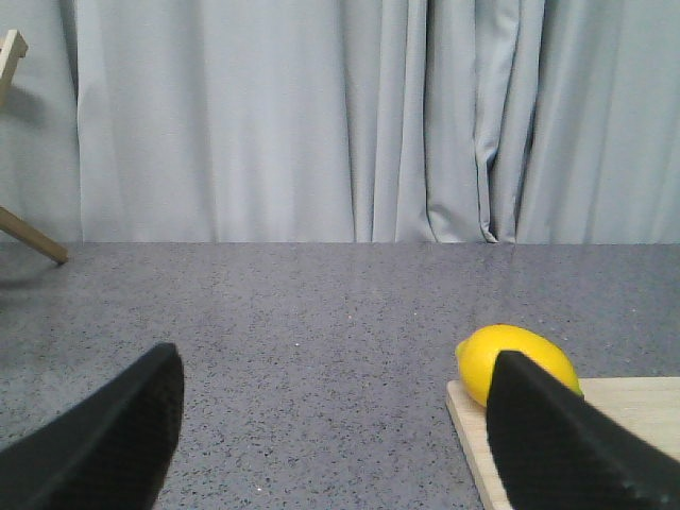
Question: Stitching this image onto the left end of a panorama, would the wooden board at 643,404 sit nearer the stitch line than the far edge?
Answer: Yes.

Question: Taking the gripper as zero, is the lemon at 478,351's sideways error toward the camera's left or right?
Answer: Right.

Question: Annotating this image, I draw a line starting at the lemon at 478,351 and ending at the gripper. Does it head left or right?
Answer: Left.

